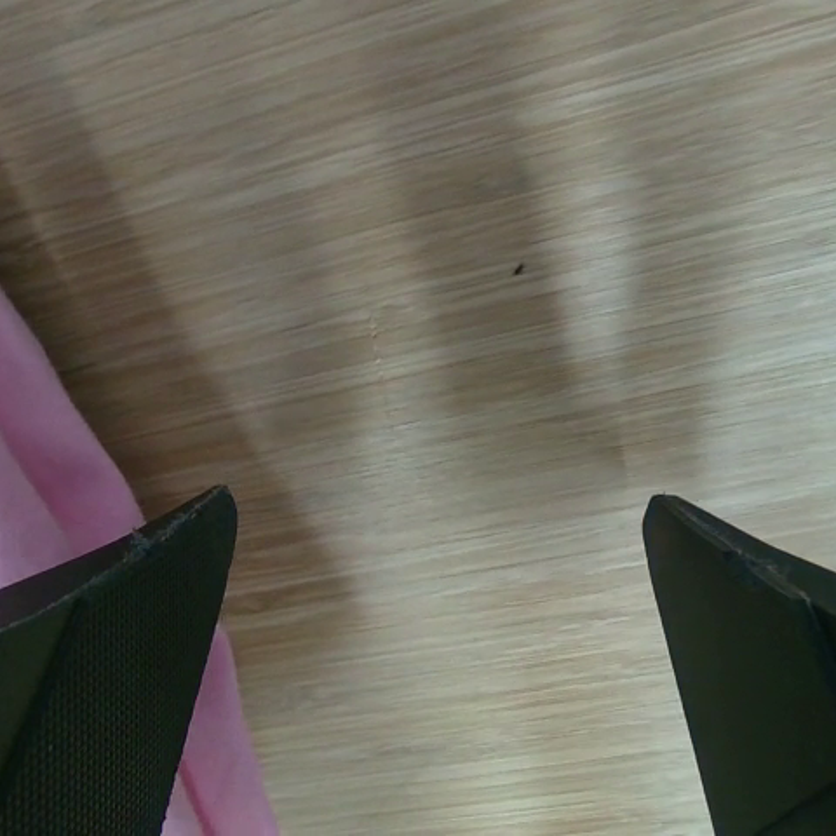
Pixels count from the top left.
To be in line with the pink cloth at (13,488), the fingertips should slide 3.4 inches left.
